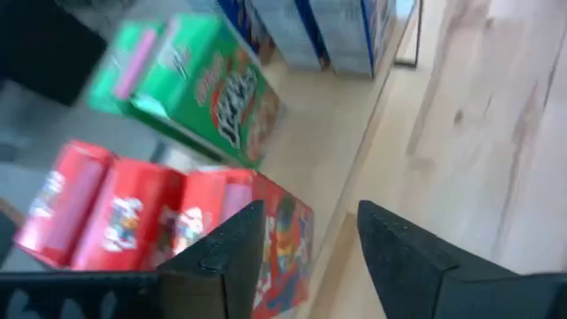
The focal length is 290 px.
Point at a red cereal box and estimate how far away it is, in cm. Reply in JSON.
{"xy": [48, 236], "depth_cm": 16.7}
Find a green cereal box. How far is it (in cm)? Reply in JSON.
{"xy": [205, 92], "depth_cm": 19.1}
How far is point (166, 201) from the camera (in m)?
0.160
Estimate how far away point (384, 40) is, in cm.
24.9
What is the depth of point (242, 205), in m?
0.122
